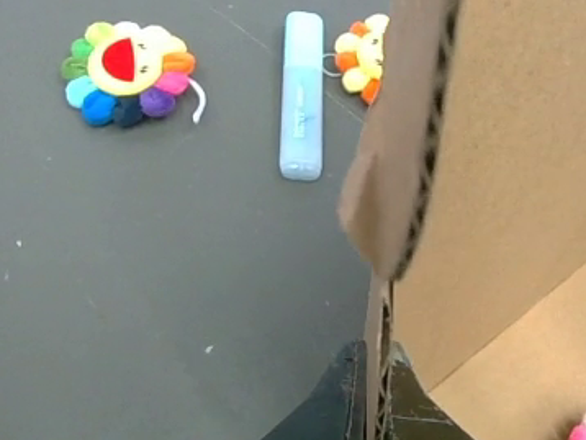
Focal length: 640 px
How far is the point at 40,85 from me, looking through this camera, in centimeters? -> 37.8cm
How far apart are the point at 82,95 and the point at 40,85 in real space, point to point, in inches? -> 1.1in
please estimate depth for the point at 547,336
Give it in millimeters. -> 321mm
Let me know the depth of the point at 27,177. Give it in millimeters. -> 345mm
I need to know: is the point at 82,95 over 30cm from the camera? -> yes
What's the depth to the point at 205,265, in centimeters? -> 32.9cm
